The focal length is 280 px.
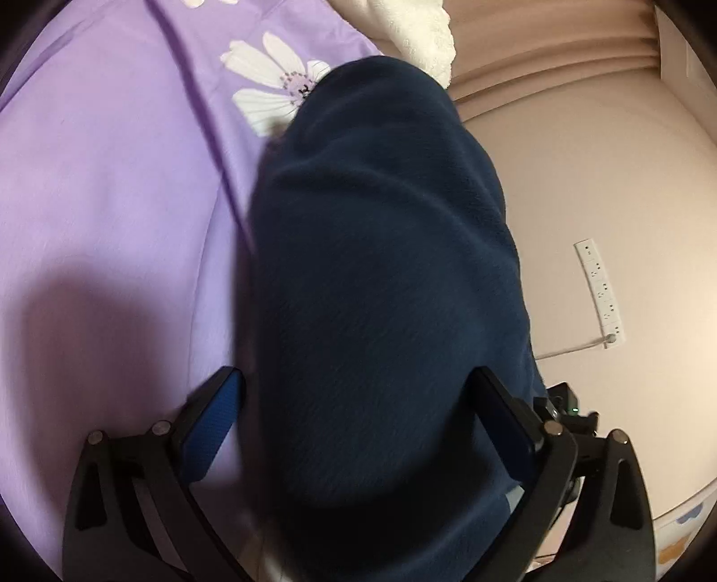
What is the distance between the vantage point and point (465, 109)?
113.1cm

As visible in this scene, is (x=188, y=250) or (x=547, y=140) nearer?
(x=188, y=250)

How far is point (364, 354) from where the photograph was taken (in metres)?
0.08

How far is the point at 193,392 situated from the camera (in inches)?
3.18

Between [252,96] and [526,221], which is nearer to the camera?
[252,96]

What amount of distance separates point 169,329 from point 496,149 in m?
1.45

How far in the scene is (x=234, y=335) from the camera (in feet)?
0.33

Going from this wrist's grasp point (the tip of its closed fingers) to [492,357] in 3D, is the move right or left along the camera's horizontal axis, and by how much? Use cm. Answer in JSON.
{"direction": "right", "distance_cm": 5.4}

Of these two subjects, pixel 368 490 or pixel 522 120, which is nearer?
pixel 368 490

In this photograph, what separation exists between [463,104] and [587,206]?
2.596ft

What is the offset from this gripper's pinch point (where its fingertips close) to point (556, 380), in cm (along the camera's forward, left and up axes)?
(64.9, -71.3, -28.4)

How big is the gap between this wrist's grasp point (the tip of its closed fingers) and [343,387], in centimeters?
5.1

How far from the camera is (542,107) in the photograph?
971 mm

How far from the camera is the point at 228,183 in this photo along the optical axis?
0.12 meters

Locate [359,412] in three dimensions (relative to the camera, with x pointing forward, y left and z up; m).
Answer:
(0.078, 0.000, -0.036)

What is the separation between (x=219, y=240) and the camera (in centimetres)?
10.7

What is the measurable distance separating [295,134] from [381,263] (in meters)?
0.09

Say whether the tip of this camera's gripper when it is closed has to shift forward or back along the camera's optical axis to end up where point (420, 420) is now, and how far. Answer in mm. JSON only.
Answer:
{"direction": "back", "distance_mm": 49}

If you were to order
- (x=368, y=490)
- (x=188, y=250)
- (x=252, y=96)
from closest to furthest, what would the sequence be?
1. (x=368, y=490)
2. (x=188, y=250)
3. (x=252, y=96)

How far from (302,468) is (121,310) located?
0.261 feet

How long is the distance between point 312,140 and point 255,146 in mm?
49

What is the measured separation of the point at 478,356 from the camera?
0.318 feet

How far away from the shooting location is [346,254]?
0.09 meters

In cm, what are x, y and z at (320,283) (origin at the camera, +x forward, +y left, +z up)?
(8.9, 1.3, 0.3)

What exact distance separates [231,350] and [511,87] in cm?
160.0

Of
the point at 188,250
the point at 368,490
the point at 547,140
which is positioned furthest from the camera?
the point at 547,140

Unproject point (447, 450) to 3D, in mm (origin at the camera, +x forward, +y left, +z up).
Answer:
(83, -31, -56)
